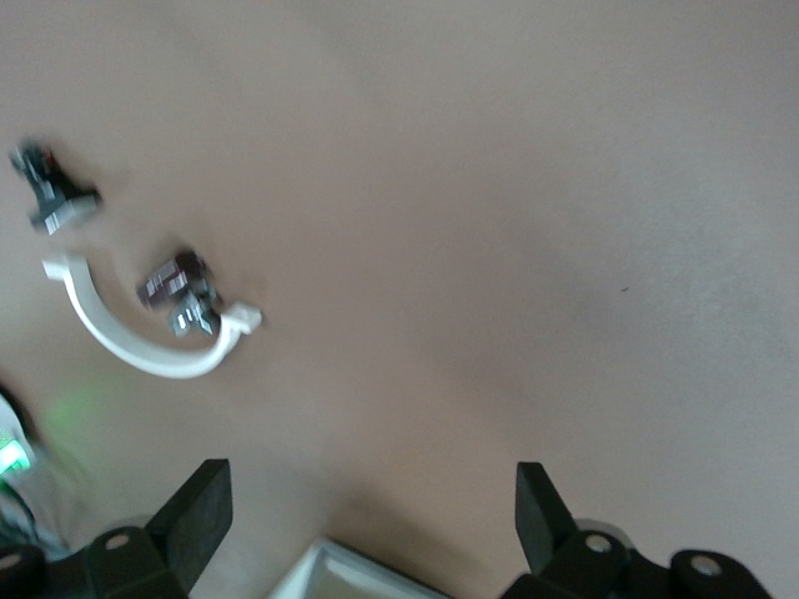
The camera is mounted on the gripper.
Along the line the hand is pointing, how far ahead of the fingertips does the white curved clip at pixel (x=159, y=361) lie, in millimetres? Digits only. 306
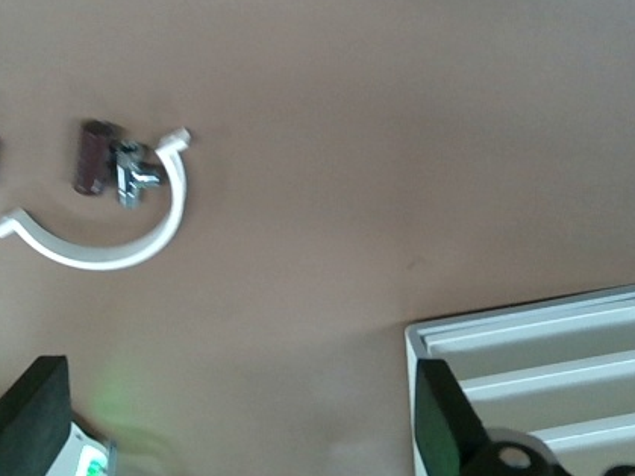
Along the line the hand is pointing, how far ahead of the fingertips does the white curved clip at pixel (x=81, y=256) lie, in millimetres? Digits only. 386
